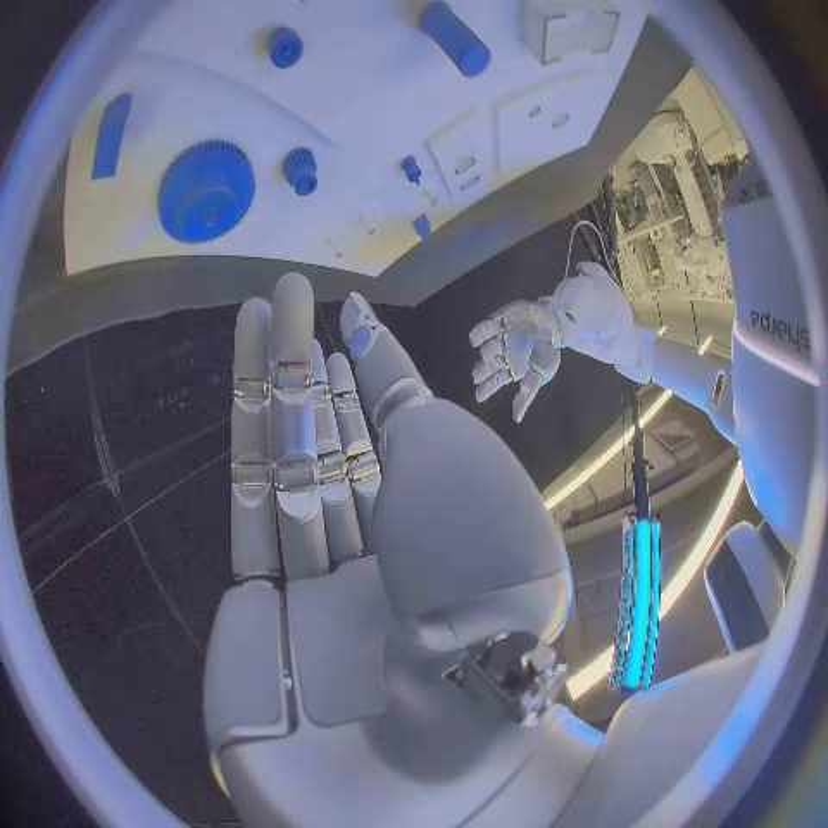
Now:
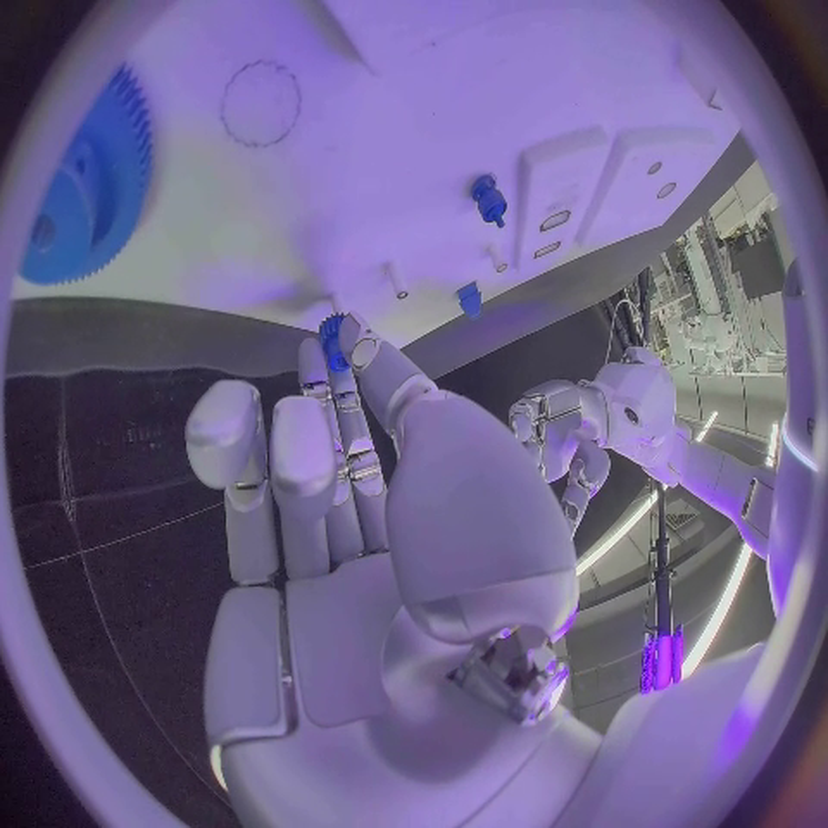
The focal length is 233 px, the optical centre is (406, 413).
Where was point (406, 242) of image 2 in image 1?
[368, 200]
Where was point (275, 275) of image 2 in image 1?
[296, 231]
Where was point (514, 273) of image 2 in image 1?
[451, 203]
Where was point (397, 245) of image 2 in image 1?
[363, 203]
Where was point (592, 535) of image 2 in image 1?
[580, 445]
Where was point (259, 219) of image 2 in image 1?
[292, 204]
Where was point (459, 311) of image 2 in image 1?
[418, 238]
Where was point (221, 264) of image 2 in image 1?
[269, 228]
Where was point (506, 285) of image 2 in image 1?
[448, 214]
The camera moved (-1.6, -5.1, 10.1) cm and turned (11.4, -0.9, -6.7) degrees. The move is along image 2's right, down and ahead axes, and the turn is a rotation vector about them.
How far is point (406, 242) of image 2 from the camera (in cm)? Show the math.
Match in image 1: (368, 200)
Lens distortion: too large to triangulate
Estimated depth ≈ 11.9 cm
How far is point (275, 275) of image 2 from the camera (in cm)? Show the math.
Match in image 1: (296, 231)
Lens distortion: too large to triangulate
Estimated depth ≈ 10.0 cm
